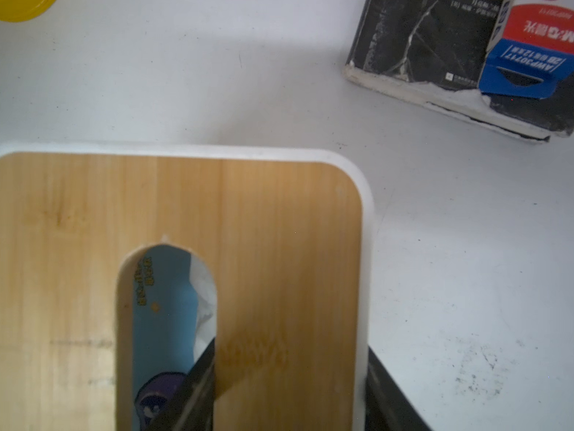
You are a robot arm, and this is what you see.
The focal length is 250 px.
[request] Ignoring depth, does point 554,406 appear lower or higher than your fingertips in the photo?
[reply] lower
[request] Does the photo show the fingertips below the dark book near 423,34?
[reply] yes
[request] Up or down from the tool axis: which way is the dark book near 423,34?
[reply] up
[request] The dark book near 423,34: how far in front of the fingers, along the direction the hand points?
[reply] 13.5 centimeters
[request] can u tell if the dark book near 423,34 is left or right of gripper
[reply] right
